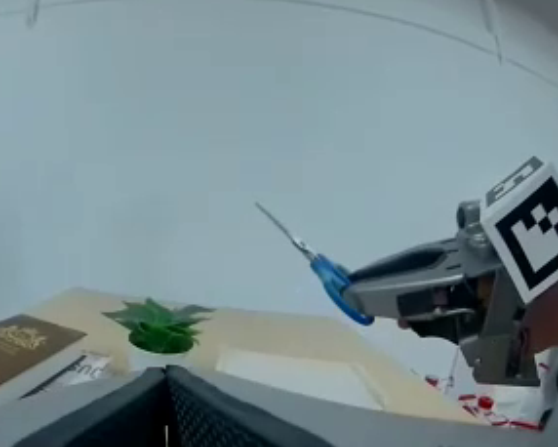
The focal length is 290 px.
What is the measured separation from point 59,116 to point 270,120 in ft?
2.98

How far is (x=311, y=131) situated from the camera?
4.102 ft

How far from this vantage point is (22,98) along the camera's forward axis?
36.20 inches

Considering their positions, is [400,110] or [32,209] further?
[400,110]

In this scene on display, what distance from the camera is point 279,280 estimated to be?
120.9 cm

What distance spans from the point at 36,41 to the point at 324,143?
1418mm

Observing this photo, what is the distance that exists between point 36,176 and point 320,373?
4.129 feet

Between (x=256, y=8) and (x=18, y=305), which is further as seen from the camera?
(x=256, y=8)

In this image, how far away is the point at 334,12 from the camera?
1308 mm

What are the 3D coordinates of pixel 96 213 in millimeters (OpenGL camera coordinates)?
(-714, 41, -1020)

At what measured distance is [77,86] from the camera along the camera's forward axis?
0.99 metres

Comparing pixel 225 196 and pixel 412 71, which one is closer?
pixel 225 196

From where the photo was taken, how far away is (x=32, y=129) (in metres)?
0.94

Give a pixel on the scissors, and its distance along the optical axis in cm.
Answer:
[330, 284], 26.9 cm

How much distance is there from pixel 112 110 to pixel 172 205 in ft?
1.61

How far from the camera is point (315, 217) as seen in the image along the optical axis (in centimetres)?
124.7

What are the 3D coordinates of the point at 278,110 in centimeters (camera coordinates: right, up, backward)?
(1.4, 46.1, -121.6)

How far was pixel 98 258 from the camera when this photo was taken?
3.354ft
